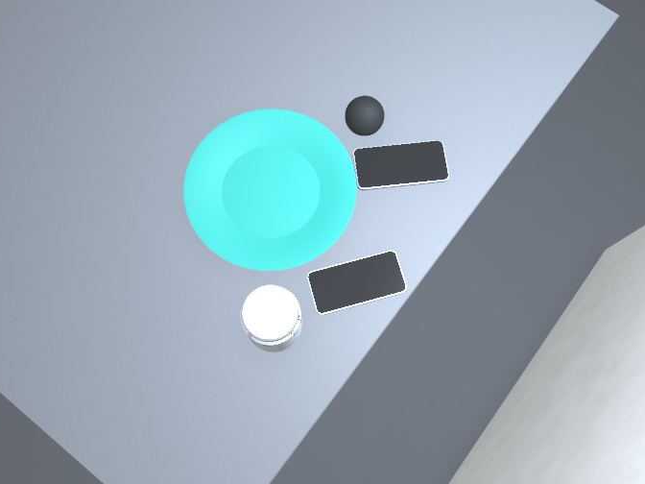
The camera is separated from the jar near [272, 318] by 86 centimeters.
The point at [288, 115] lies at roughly 104 centimeters from the camera.
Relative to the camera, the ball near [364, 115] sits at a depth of 99 centimeters.
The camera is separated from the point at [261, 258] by 97 centimeters.
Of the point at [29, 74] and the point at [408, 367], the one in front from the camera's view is the point at [29, 74].
